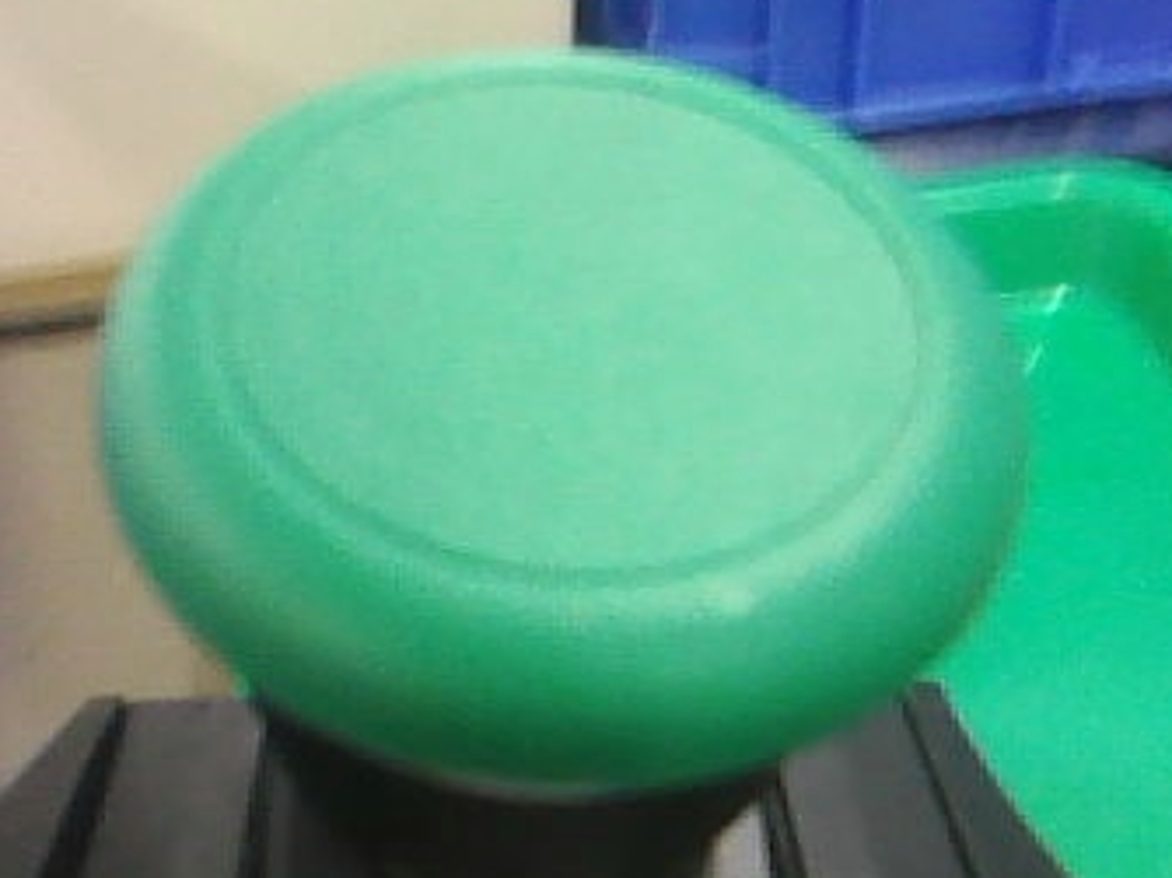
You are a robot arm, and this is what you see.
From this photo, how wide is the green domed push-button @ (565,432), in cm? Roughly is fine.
~4 cm

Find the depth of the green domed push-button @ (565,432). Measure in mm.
~71 mm

